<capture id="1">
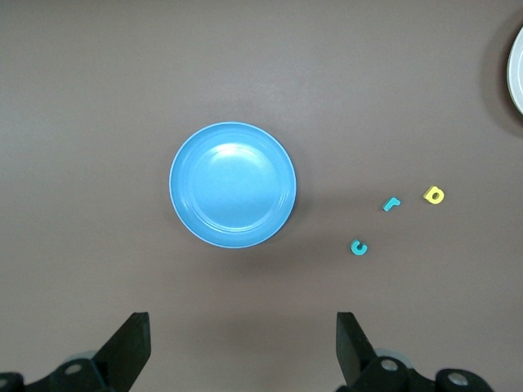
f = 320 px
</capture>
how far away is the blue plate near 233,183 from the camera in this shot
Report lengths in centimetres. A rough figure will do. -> 51
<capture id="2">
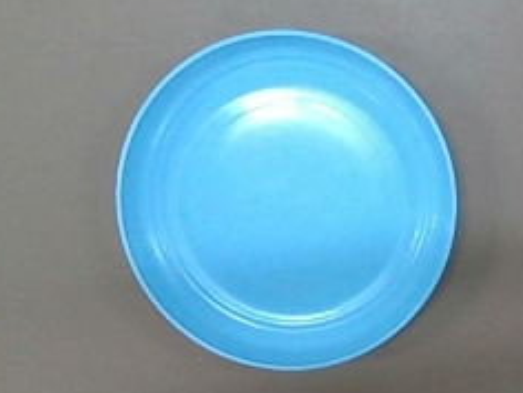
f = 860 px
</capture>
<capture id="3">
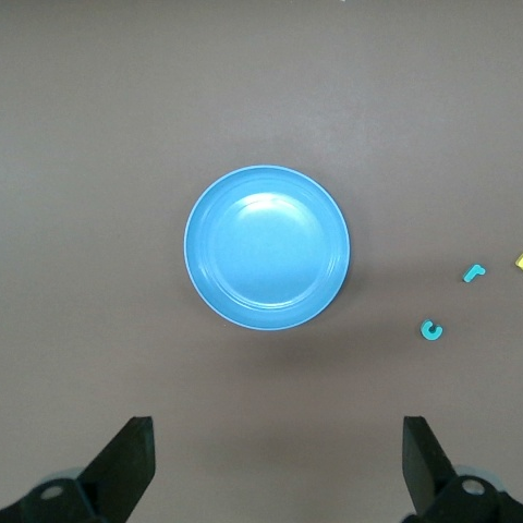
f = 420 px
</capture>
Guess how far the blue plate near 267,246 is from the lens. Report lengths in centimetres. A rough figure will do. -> 52
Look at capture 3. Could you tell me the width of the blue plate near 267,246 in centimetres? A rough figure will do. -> 20
